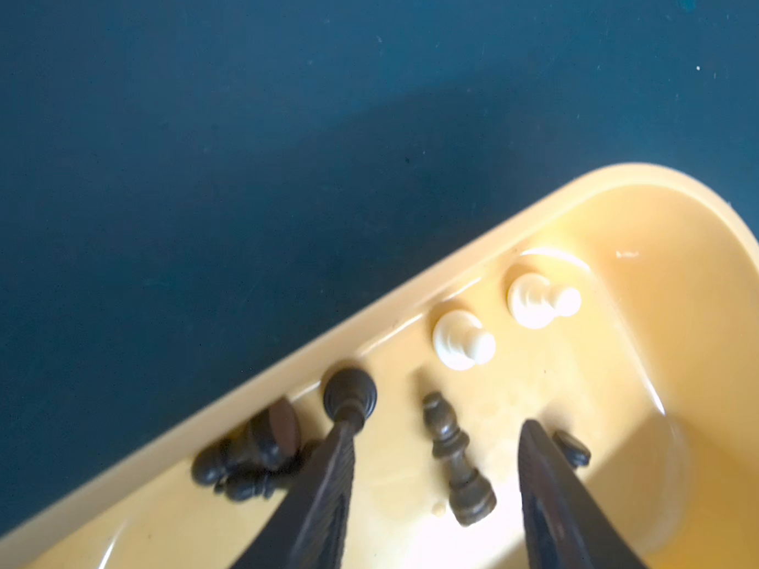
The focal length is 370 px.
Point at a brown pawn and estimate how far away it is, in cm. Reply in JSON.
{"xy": [474, 501], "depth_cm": 13.3}
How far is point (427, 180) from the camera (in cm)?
15.5
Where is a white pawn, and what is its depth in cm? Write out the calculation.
Position in the image: (540, 301)
Endpoints: (532, 328), (550, 283)
Apparent span = √((550 - 532)² + (328 - 283)²) = 48 px
Real span ≈ 2.1 cm
Distance from the camera = focal length · real span / apparent span = 370 · 2.1 / 48 = 16.2 cm
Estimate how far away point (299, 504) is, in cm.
6.8
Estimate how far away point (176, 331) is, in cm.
12.8
